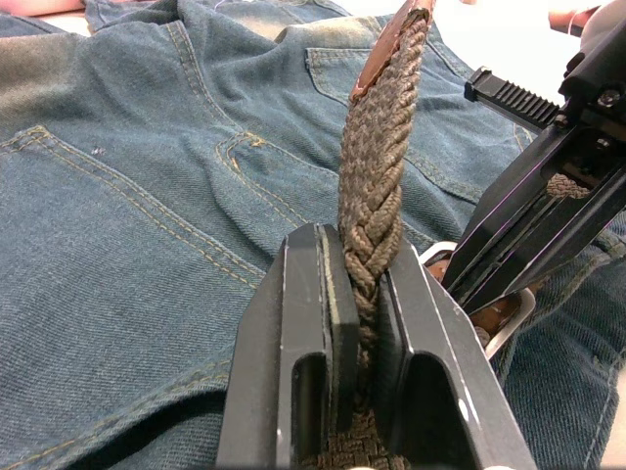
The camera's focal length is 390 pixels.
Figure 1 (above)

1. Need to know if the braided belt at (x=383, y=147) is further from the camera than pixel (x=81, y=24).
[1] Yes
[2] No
2
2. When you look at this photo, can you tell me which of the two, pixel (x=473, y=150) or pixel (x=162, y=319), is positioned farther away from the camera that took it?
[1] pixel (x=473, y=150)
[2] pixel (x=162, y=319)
1
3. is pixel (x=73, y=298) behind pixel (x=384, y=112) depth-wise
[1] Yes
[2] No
1
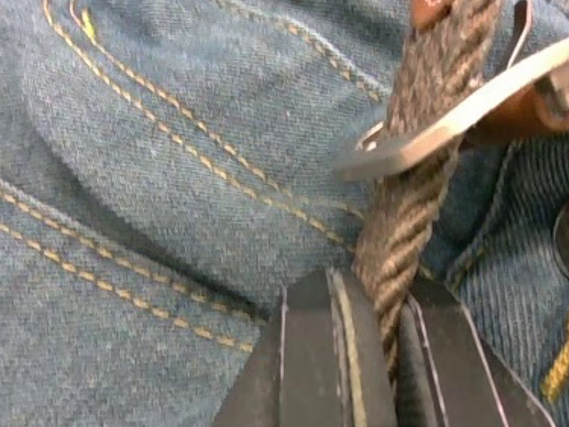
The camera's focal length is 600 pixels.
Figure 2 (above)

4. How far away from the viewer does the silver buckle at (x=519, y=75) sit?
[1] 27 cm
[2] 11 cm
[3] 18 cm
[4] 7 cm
4
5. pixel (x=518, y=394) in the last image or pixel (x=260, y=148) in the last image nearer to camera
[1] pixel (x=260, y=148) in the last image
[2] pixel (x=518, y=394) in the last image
2
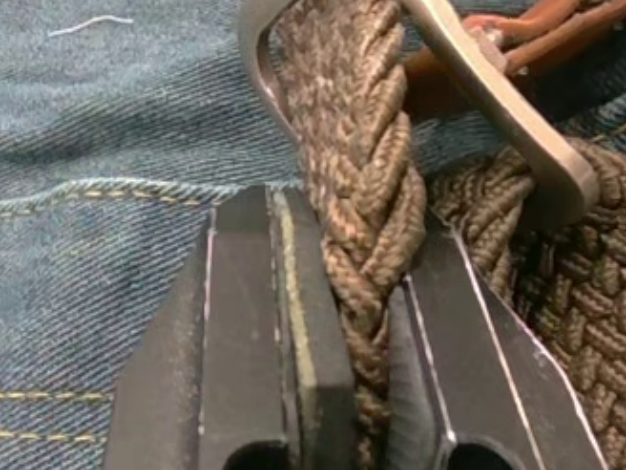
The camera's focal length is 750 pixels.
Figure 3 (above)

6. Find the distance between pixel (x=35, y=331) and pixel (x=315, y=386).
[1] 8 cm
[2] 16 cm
1
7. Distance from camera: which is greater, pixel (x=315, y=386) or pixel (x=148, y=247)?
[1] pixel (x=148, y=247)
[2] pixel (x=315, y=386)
1
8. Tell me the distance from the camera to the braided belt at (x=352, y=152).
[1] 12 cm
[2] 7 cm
2
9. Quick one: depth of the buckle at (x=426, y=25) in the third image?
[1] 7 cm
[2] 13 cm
1
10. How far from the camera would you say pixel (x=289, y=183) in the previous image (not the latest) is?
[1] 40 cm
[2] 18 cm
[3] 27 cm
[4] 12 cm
4
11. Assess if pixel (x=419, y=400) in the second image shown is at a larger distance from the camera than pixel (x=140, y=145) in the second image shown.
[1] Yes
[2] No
2
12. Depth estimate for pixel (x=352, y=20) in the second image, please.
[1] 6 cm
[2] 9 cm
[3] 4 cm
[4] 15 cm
4
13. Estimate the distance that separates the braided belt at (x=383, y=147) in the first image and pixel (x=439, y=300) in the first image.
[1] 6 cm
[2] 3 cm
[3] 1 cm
2
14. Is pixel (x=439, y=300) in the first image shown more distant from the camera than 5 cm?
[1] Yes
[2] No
1
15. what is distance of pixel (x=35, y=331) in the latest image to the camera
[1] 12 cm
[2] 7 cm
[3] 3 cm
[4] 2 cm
1
